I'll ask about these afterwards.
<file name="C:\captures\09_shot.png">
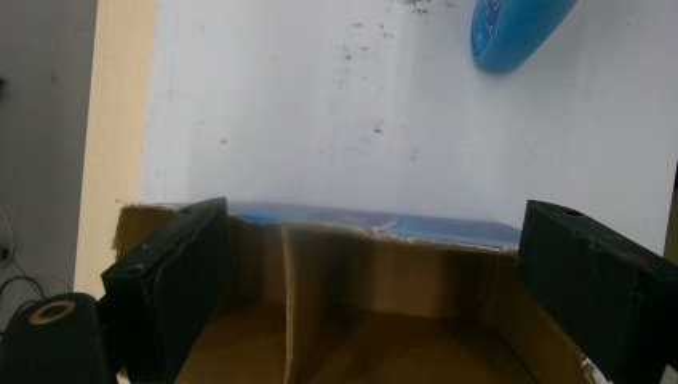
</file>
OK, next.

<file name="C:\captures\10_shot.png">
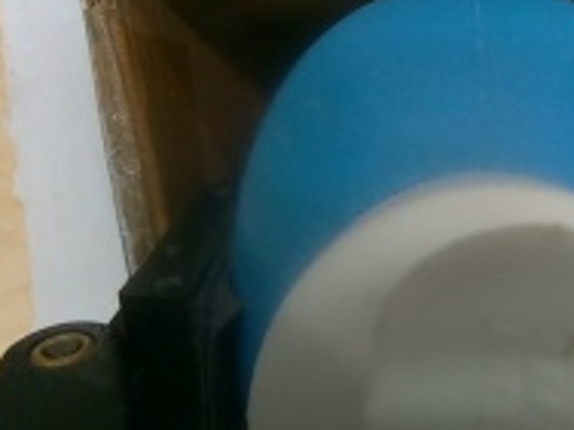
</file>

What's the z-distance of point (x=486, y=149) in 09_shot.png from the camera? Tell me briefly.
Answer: 12.4 inches, roughly.
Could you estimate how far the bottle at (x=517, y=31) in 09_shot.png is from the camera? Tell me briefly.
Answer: About 9.1 inches.
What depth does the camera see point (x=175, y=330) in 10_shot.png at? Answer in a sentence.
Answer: The camera is 2.9 inches from point (x=175, y=330) in 10_shot.png.
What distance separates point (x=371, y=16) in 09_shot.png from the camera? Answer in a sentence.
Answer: I'd say 12.9 inches.
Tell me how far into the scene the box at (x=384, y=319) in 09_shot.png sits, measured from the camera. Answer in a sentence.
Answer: It's 12.2 inches away.
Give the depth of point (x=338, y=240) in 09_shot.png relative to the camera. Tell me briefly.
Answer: Somewhere near 13.0 inches.
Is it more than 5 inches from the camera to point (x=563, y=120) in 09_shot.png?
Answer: yes
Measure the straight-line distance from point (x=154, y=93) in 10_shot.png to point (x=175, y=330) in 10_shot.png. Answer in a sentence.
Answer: That's roughly 2.0 inches.
